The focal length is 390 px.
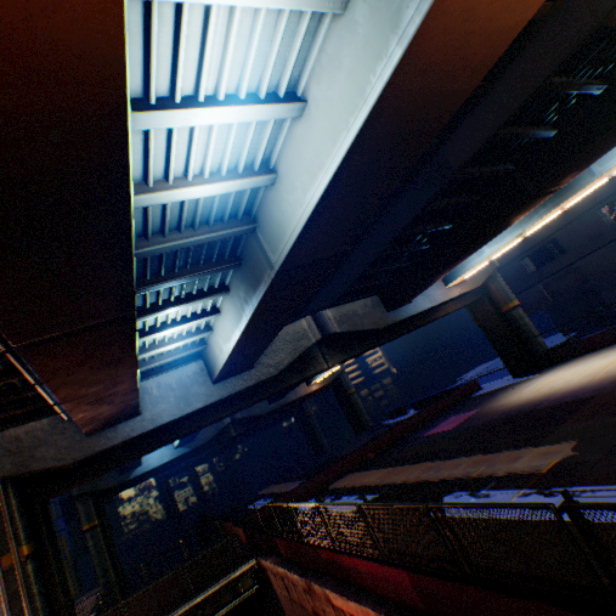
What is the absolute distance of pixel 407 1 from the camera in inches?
179

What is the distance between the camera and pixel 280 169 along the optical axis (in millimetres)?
7896

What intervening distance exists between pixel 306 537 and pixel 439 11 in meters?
13.5

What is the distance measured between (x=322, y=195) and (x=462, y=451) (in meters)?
15.1

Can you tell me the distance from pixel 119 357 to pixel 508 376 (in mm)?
32522

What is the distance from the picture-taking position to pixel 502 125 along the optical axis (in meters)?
11.7

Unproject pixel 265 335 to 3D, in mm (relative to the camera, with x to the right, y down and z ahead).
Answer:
(-1660, 1042, 14737)

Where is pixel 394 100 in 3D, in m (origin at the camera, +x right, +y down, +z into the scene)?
(1.23, -3.00, 5.58)

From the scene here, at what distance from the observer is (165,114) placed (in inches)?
212

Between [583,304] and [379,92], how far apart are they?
42.2m

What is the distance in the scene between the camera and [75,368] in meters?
8.84

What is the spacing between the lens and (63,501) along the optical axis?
58.8m

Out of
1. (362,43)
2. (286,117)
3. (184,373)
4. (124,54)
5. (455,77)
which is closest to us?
(124,54)

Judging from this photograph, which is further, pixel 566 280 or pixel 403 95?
pixel 566 280

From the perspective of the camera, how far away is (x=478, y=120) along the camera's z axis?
478 inches

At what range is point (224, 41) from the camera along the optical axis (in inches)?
206

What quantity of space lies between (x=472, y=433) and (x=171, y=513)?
75.5 m

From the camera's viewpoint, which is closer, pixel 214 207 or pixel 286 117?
pixel 286 117

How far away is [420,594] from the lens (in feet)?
25.4

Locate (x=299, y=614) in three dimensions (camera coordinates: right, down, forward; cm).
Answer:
(-38, 1162, 1515)

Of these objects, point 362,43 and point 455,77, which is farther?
point 455,77

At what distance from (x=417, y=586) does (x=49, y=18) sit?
9.85 meters

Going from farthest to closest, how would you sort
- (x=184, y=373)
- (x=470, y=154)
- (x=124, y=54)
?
(x=184, y=373) > (x=470, y=154) > (x=124, y=54)
